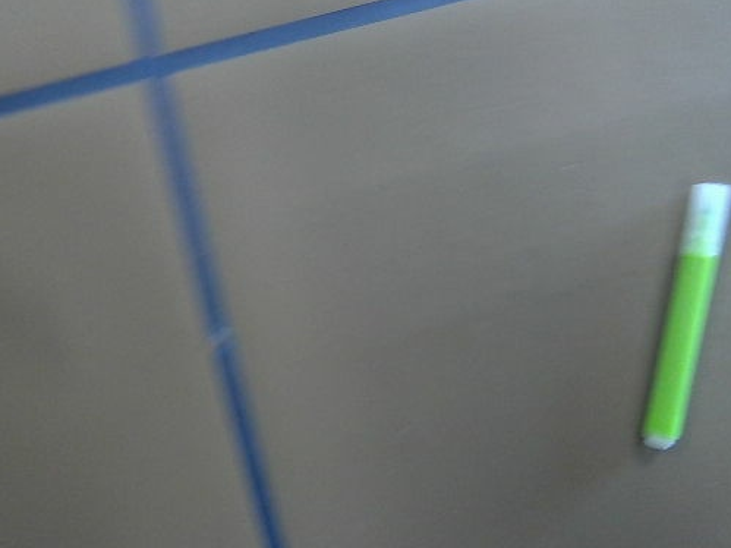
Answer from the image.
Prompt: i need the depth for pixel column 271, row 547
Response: 13.5 inches

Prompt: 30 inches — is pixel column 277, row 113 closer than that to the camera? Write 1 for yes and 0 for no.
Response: 1

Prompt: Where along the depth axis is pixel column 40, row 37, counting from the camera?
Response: 12.9 inches

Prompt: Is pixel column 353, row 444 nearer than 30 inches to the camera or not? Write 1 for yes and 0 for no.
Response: 1

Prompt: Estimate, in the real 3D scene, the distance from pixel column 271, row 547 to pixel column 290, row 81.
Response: 9.2 inches

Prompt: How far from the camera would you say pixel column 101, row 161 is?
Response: 13.0 inches

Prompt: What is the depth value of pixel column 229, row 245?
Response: 13.2 inches

